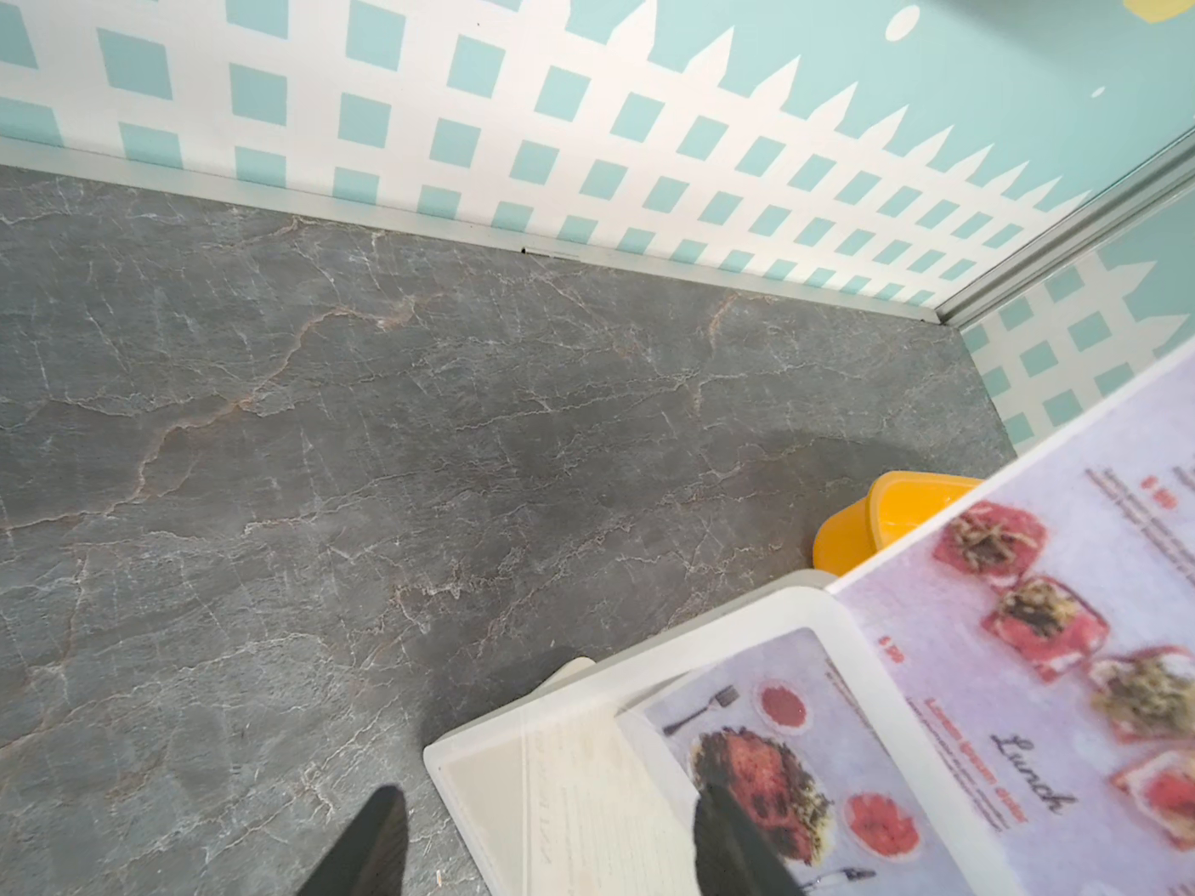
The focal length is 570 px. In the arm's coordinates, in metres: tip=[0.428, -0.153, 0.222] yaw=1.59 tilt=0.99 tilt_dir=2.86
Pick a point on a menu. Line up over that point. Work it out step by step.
Menu: at (1108, 625)
Where the gripper would land: (361, 803)
Error right in the picture ≈ 0.106 m
Error up in the picture ≈ 0.032 m
Picture right, in the arm's axes = (cos(yaw), sin(yaw)) = (cos(1.59), sin(1.59)) = (-0.019, 1.000)
Picture up, in the arm's axes = (-sin(yaw), cos(yaw)) = (-1.000, -0.019)
Move = error right * picture right + error up * picture up = 0.106 * (-0.019, 1.000) + 0.032 * (-1.000, -0.019) = (-0.034, 0.105) m
New position = tip + move = (0.428, -0.153) + (-0.034, 0.105) = (0.394, -0.048) m
Distance to move = sqrt((-0.034)^2 + 0.105^2) = 0.110 m
Lined up to begin with (within 0.02 m)? 0.110 >= 0.02, so no
